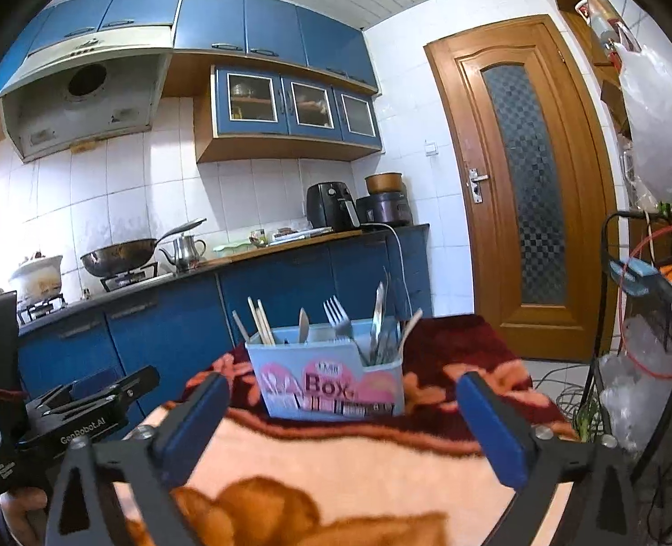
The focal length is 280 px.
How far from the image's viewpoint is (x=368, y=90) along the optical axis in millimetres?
1525

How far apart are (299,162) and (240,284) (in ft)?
3.44

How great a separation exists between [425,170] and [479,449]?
1.59 metres

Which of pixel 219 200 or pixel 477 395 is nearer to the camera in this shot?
pixel 477 395

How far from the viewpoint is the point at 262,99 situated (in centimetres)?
111.1

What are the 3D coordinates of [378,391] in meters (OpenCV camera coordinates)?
(0.049, 0.136, 0.296)

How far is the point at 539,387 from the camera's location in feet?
3.16

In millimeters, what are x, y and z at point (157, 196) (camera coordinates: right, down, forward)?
(-843, -378, 1079)

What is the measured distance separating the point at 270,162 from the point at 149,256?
0.91 meters

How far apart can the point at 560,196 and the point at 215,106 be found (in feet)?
5.33

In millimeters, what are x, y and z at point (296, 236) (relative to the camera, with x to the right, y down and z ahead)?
(-172, -159, 1196)

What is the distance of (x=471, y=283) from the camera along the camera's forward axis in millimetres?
1468

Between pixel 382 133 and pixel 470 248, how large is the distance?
37.35 inches

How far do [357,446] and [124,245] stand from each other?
34.87 inches

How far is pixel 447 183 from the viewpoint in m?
1.44

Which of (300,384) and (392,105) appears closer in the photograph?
(300,384)

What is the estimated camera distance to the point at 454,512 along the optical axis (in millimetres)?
141

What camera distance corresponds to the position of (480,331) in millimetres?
470

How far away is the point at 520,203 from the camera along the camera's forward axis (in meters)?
1.12

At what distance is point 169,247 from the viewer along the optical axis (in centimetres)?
110.4

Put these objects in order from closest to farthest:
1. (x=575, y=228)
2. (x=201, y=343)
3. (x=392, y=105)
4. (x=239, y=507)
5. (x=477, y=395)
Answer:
(x=477, y=395) < (x=239, y=507) < (x=201, y=343) < (x=575, y=228) < (x=392, y=105)

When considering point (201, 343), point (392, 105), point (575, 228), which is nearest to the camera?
point (201, 343)

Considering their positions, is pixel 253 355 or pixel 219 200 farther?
pixel 219 200
